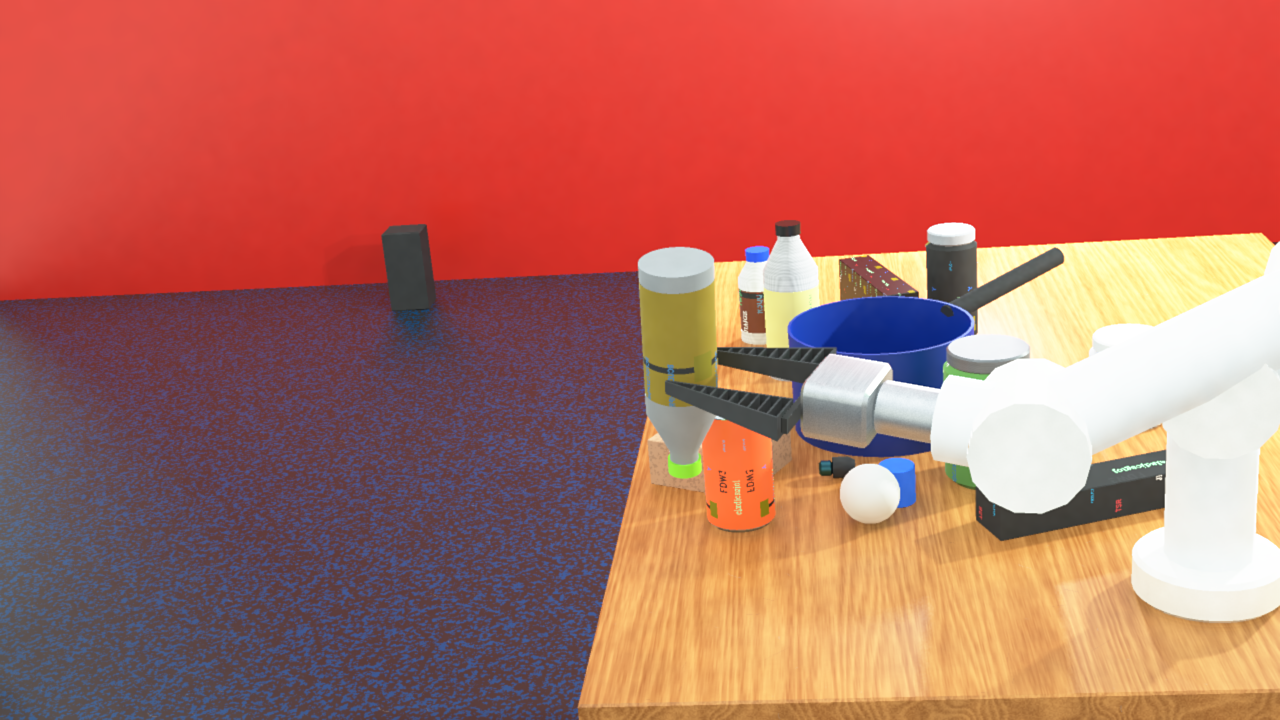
Compare the depth of the bottle at (x=678, y=347) and the plug at (x=836, y=466); which is closer to the camera?
Options: the plug | the bottle
the bottle
Which sits in front relative to the camera, the spot at pixel (x=186, y=635) or the ball at (x=870, y=493)?
Options: the spot at pixel (x=186, y=635) | the ball at (x=870, y=493)
the ball at (x=870, y=493)
Which is farther out, the can at (x=738, y=477) or the spot at pixel (x=1182, y=609)?
Options: the can at (x=738, y=477) | the spot at pixel (x=1182, y=609)
the can at (x=738, y=477)
does the spot at pixel (x=176, y=357) sit closer to the lens than the spot at pixel (x=1024, y=354) does
Options: No | Yes
No
How far away does the spot at pixel (x=720, y=275) sit from the point where this was shot?
Options: 15 ft | 8 ft | 4 ft
8 ft
